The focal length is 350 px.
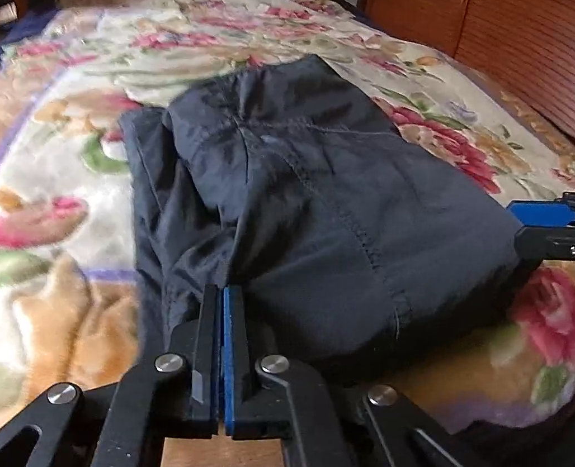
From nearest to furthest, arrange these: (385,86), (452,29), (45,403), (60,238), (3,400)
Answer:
1. (45,403)
2. (3,400)
3. (60,238)
4. (385,86)
5. (452,29)

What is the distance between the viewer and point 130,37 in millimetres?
645

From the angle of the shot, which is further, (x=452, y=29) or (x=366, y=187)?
(x=452, y=29)

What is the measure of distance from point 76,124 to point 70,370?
0.308 meters

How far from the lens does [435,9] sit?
1.123 metres

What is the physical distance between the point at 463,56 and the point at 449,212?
4.129ft

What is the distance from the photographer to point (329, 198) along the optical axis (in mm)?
163

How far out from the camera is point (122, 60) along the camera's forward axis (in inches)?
20.20

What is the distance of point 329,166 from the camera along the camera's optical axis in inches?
7.25

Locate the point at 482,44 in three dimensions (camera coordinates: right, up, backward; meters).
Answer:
(0.744, 0.649, -0.971)

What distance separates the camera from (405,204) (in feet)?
0.568

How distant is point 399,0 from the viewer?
130.9cm

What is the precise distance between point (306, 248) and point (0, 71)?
681 millimetres

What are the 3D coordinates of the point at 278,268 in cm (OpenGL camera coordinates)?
(-0.3, -1.4, -13.4)

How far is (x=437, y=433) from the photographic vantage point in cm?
5.8

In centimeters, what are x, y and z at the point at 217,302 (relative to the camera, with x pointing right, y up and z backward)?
(-2.2, -2.3, -11.0)

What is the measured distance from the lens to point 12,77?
415 mm

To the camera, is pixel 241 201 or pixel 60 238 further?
pixel 60 238

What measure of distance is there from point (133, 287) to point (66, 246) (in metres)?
0.063

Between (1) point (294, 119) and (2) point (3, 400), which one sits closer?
(2) point (3, 400)

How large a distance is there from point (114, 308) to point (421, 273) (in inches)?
6.22

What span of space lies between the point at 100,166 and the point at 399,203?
25.6cm

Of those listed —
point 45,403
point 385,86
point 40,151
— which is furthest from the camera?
point 385,86
